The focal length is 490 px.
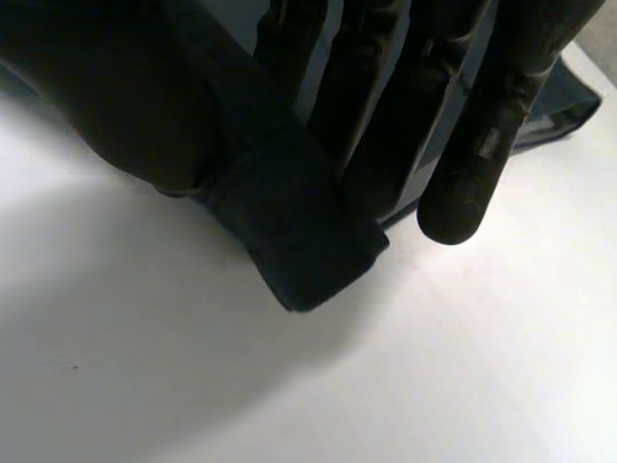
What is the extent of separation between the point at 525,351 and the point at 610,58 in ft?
1.778

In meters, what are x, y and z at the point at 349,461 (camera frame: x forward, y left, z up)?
(0.146, -0.012, -0.069)

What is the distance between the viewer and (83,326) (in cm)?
12.8

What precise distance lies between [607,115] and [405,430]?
0.476 m

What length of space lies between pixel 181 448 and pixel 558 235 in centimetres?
25.5

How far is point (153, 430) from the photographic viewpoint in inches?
4.88

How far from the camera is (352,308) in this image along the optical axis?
0.585 ft

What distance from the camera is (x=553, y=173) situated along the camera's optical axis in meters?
0.340

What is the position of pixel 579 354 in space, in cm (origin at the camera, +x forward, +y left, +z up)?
(23.9, -13.3, -6.0)

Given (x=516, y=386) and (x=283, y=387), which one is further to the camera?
(x=516, y=386)

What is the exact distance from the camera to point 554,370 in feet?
0.728

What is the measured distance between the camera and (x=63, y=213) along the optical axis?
0.460 ft

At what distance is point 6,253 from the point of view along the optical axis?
0.128 meters

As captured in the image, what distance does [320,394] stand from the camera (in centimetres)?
15.3

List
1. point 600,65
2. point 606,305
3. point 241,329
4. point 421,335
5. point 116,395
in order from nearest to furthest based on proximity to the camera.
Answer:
1. point 116,395
2. point 241,329
3. point 421,335
4. point 606,305
5. point 600,65

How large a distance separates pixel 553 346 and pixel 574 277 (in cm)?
6.4

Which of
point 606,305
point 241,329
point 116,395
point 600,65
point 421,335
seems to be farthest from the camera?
point 600,65

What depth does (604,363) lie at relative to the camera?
24.6cm

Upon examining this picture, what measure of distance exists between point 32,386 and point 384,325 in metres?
0.116

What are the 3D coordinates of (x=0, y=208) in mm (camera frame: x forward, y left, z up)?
(132, 86, 6)

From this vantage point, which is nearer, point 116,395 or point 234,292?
point 116,395

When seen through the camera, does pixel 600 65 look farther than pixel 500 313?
Yes

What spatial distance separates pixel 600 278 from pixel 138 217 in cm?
27.1
